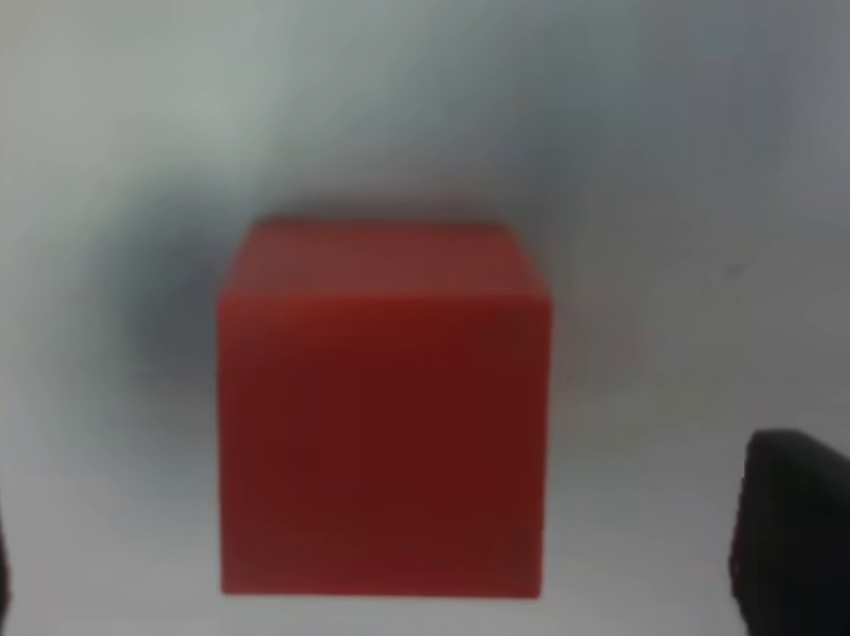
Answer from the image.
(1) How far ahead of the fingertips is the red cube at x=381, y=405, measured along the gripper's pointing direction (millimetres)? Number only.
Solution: 6
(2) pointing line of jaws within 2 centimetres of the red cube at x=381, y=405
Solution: yep
